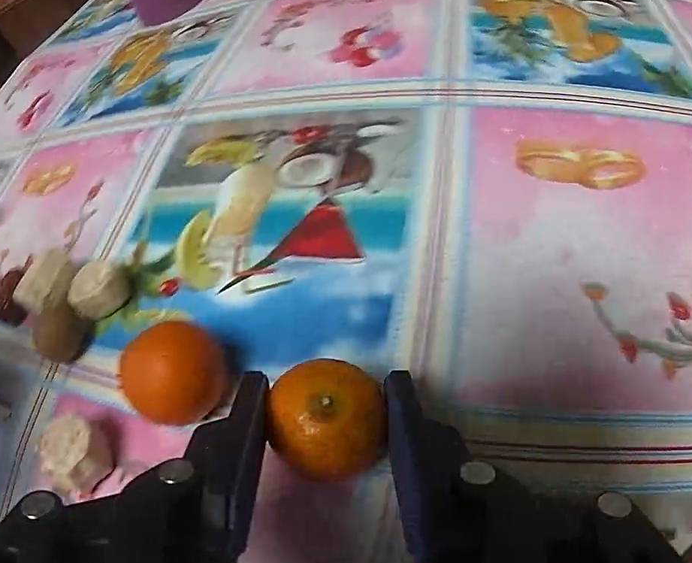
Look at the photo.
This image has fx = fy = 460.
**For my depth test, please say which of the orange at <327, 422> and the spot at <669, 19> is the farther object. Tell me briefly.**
Probably the spot at <669, 19>.

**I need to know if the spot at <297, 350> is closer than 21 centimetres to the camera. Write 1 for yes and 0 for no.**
1

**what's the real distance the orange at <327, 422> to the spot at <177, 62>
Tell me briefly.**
Roughly 27.8 centimetres in a straight line.

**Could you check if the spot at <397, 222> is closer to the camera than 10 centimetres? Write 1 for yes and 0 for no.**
0

